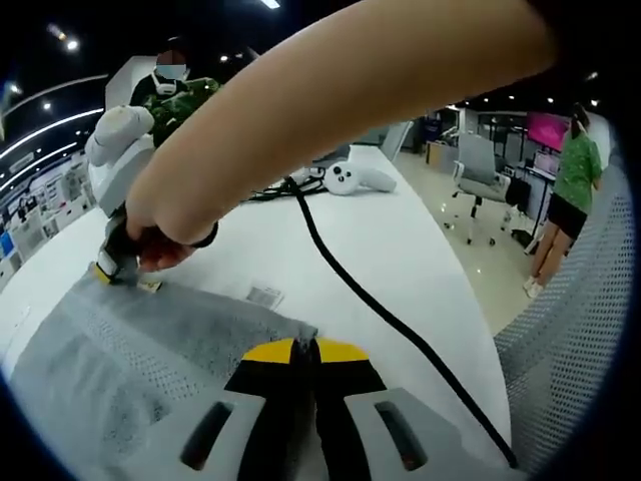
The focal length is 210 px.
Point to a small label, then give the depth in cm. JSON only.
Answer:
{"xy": [265, 296], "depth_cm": 16.4}

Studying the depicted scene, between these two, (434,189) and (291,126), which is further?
(434,189)

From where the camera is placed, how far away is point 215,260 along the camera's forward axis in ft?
0.686

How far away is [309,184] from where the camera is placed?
0.403m

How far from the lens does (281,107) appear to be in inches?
2.67

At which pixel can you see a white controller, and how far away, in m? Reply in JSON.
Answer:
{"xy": [351, 178], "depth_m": 0.360}

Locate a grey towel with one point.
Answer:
[120,351]

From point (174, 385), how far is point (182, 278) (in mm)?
117

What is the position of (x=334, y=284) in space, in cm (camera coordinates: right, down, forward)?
(1.7, 3.3, 17.5)

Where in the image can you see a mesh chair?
(591, 301)

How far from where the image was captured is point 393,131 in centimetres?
100.0

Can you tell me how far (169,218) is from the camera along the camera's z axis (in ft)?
0.333

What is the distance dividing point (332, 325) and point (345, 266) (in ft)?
0.229

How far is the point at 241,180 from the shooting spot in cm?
9.2

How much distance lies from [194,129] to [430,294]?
19.6 cm

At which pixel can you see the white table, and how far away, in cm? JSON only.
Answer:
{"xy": [401, 261], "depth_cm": 20.0}

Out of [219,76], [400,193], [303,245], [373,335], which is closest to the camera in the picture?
[373,335]

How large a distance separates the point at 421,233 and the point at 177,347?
280 millimetres

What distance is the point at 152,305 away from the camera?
0.145 meters

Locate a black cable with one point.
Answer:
[361,291]

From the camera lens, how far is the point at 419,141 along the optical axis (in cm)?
517.6

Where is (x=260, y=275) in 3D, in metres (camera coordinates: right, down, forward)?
(-0.047, 0.028, 0.187)

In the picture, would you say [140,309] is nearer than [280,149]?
No
